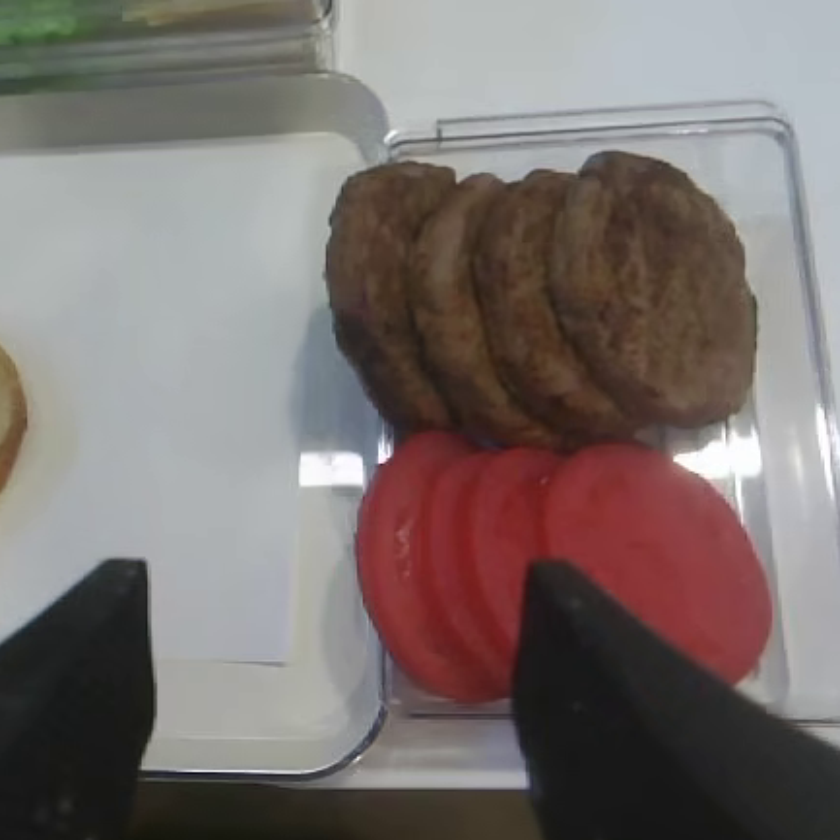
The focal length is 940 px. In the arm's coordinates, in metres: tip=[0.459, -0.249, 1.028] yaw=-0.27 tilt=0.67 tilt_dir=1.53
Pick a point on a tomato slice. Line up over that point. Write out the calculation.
Tomato slice: at (656, 538)
Spot straight below the gripper: (428, 669)
Offset right in the image ~ 0.069 m
Offset up in the image ~ 0.040 m
Image right, in the arm's axes = (cos(yaw), sin(yaw)) = (cos(-0.27), sin(-0.27)) = (0.964, -0.267)
Image up, in the arm's axes = (-sin(yaw), cos(yaw)) = (0.267, 0.964)
Move = offset right * image right + offset up * image up = 0.069 * (0.964, -0.267) + 0.040 * (0.267, 0.964) = (0.077, 0.020) m
Goal = tip + move = (0.459, -0.249) + (0.077, 0.020) = (0.536, -0.229) m
Length of the move = sqrt(0.077**2 + 0.020**2) = 0.080 m
Lined up to begin with (within 0.02 m)? 0.080 >= 0.02, so no
